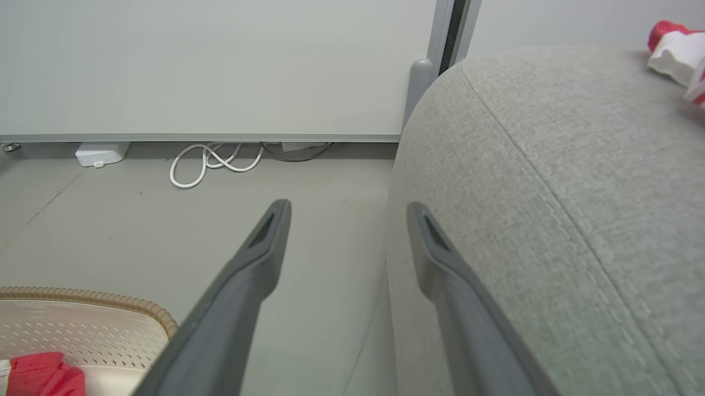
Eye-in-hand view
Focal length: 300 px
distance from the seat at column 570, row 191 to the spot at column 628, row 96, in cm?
8.5
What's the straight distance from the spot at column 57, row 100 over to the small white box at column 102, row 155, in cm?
13.8
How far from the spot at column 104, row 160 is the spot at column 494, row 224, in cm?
83.4
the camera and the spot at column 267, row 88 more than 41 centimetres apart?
Yes
